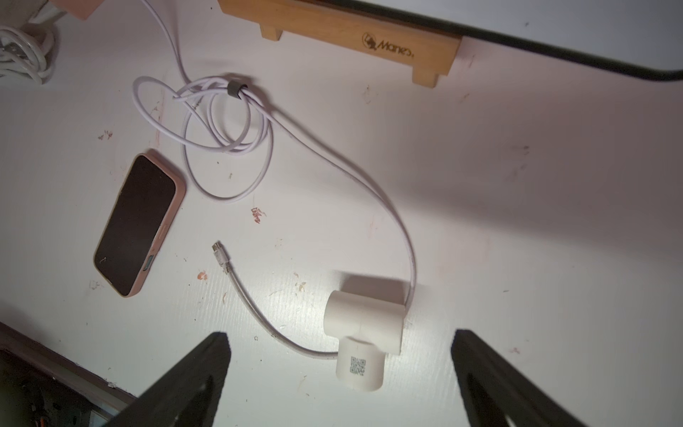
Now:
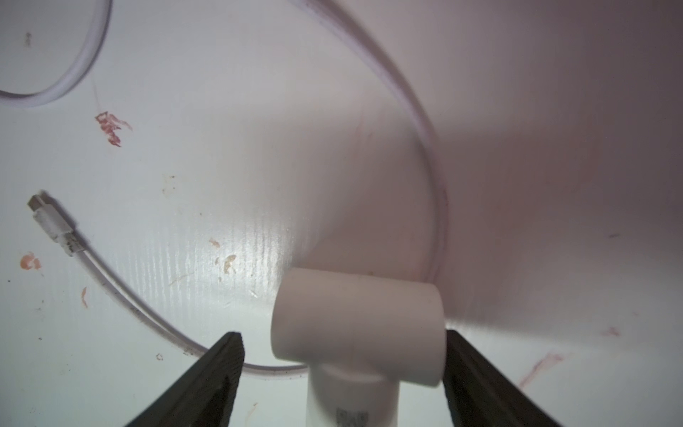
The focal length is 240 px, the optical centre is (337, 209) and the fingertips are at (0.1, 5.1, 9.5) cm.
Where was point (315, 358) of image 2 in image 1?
[342, 333]
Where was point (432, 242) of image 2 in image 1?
[408, 285]
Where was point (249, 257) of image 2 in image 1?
[312, 284]
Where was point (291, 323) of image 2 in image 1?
[332, 315]
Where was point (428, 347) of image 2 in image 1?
[396, 331]
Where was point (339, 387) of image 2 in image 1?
[353, 346]
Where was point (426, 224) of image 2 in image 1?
[404, 274]
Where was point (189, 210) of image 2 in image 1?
[286, 257]
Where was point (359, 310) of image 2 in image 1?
[365, 311]
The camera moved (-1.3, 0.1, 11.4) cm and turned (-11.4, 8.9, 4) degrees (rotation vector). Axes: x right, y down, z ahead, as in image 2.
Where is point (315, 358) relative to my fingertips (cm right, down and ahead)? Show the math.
Match in image 1: (342, 333)
Lens distortion: small, but non-square pixels can throw off triangulation
Depth: about 8.7 cm
Right of the camera: about -0.8 cm
Down from the camera: about 5.1 cm
From the fingertips = (right, down, depth) - fingertips = (-0.8, 5.1, 8.7) - (0.1, 5.1, 9.5) = (-0.9, 0.0, -0.8) cm
Is that point where the fingertips would close? yes
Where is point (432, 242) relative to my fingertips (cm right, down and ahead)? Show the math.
Match in image 1: (408, 285)
Lens distortion: small
With the camera's turn undone = (408, 285) rotated by (11.4, -8.9, -4) degrees = (370, 230)
Disparity in x = 370 - 432 = -62 px
Pixels from centre = 370 - 337 = 33 px
Depth = (focal length * move right - pixels from centre * move ahead) / disparity = (240 * (-1.3) - 33 * 11.4) / (-62) = (-312 - 376.2) / (-62) = -688.2 / (-62) = 11.1 cm
Right of the camera = (x - centre x) * depth / focal length = (432 - 337) * 11.1 / 240 = 4.4 cm
Down from the camera = (y - centre y) * depth / focal length = (242 - 209) * 11.1 / 240 = 1.5 cm
From the fingertips = (right, down, depth) - fingertips = (4.4, 1.5, 11.1) - (0.1, 5.1, 9.5) = (4.3, -3.6, 1.6) cm
Is that point where the fingertips would close? no
